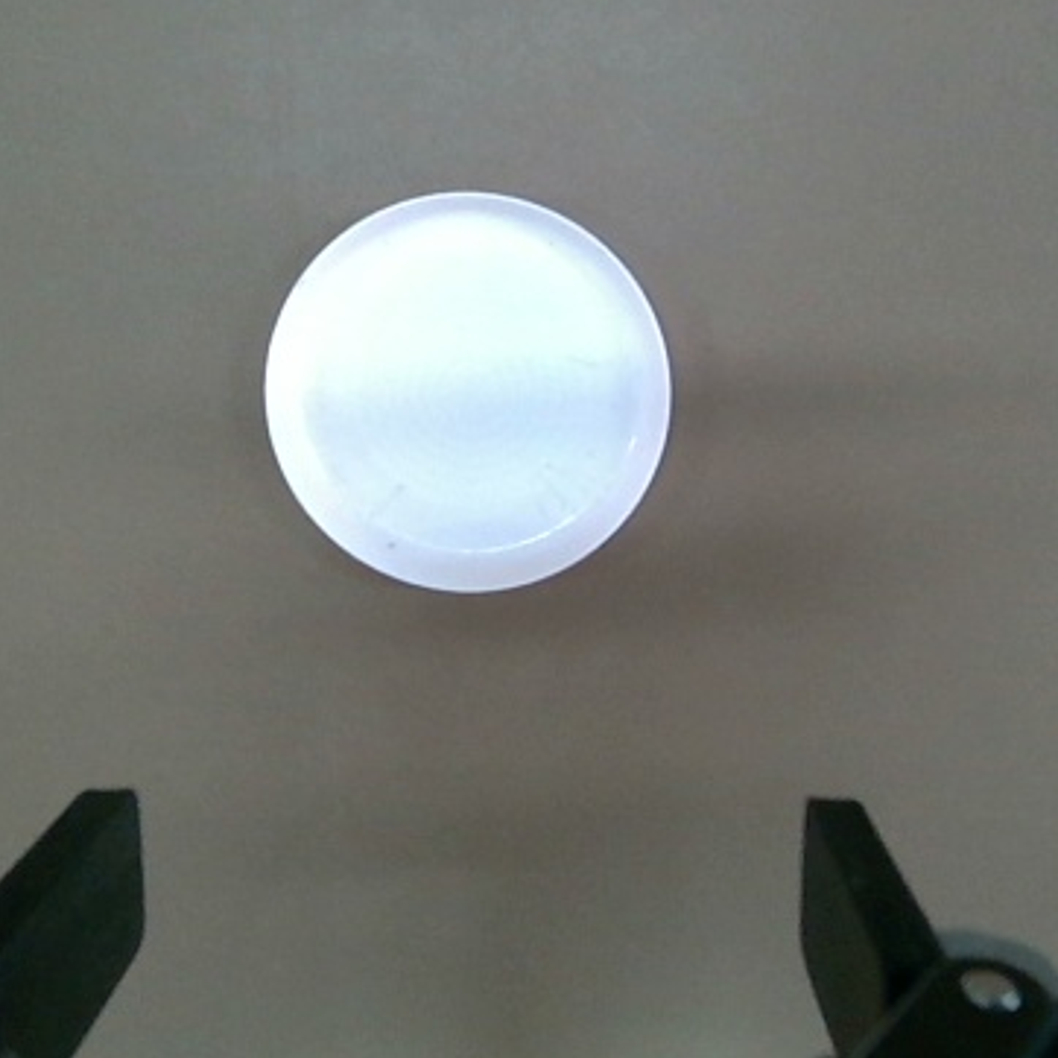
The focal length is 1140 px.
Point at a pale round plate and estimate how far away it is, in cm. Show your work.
Location: (469, 387)
Edge pixels: (267, 393), (670, 393)
Size in pixels = 670 - 267 = 403 px
Real size ≈ 18.6 cm
Distance from the camera = focal length * real size / size in pixels = 1140 * 18.6 / 403 = 52.6 cm
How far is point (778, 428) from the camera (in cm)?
54.1
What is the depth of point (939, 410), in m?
0.539
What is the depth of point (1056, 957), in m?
0.582
